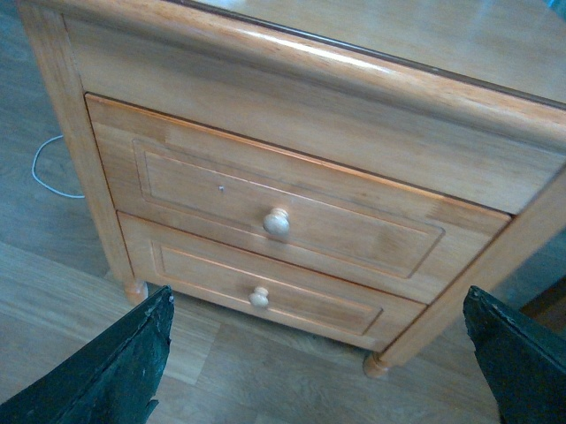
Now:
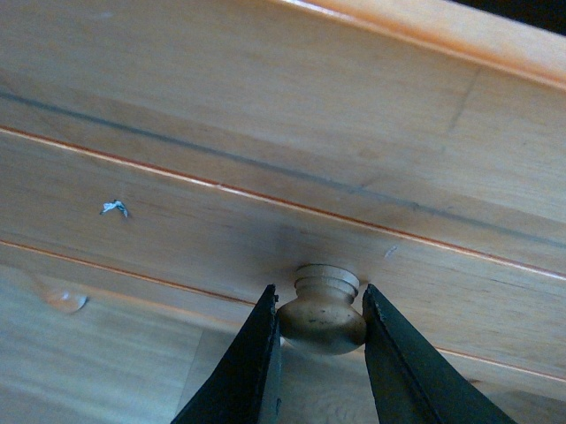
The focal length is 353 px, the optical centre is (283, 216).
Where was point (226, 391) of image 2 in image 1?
on the gripper
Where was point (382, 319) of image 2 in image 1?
on the gripper
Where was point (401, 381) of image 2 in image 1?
on the gripper
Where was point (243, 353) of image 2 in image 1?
on the gripper
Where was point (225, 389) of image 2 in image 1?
on the gripper
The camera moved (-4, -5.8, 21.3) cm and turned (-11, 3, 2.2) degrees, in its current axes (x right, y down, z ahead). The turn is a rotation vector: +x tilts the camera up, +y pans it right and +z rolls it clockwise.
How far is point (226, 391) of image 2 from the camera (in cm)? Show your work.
Same point in image 1: it moves with the camera, so can't triangulate
Depth ≈ 6.2 cm
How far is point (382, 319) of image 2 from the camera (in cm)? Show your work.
Same point in image 1: it moves with the camera, so can't triangulate
Depth ≈ 7.8 cm
